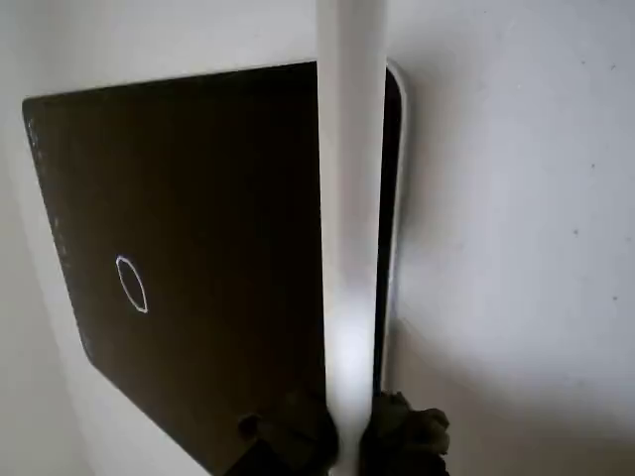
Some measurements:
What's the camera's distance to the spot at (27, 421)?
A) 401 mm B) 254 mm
A
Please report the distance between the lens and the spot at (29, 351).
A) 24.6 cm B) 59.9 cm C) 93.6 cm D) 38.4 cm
D
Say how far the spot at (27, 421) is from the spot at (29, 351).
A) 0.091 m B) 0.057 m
A
